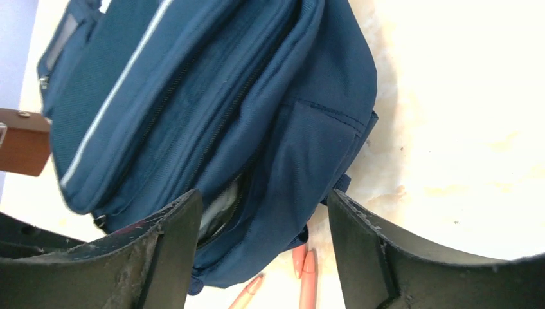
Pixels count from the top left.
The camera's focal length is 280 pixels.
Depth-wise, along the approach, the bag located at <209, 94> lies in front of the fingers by 5 centimeters.
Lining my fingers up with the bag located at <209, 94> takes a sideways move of 3 centimeters left.
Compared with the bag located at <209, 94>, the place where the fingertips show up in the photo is lower.
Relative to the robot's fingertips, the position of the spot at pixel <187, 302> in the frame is lower.
